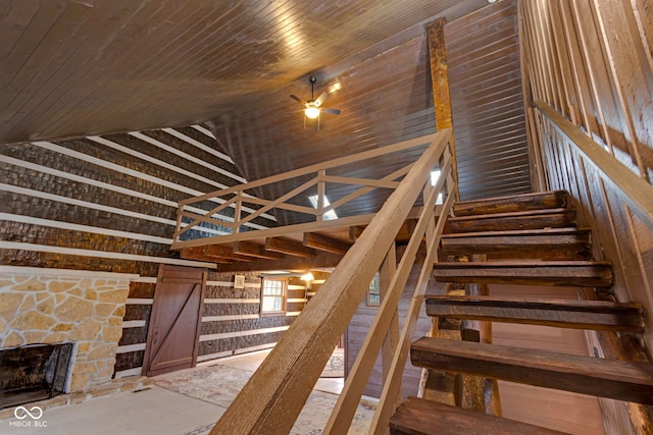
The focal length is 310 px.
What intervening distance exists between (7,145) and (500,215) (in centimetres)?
580

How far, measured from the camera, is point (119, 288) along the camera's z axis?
479 centimetres

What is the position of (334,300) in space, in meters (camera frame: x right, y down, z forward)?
(0.02, 0.19, 0.69)

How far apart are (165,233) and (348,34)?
4.49 metres

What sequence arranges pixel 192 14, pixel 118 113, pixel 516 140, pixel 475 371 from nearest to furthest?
1. pixel 475 371
2. pixel 192 14
3. pixel 118 113
4. pixel 516 140

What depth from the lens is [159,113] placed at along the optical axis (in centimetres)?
480

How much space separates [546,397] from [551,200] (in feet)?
9.12

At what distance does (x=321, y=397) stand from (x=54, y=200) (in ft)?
16.0

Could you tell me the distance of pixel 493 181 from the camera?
5.62m

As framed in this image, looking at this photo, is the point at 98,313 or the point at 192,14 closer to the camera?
the point at 192,14

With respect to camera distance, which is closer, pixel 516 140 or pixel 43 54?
pixel 43 54

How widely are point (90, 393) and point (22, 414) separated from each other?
690mm

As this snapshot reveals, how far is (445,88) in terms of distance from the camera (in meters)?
4.08

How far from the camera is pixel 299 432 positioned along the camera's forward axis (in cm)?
355

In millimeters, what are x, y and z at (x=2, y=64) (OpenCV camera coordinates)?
(-2356, -1113, 2221)

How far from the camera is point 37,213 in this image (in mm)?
4164

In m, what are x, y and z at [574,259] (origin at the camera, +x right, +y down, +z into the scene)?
(1.65, 0.28, 2.03)

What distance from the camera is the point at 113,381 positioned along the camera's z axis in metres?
4.62

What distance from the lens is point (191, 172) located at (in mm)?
6242

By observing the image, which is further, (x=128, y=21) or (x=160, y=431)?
(x=160, y=431)

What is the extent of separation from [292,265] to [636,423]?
4491 mm

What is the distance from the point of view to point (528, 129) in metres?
4.60

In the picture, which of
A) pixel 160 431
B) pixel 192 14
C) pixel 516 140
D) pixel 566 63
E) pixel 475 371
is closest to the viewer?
pixel 475 371
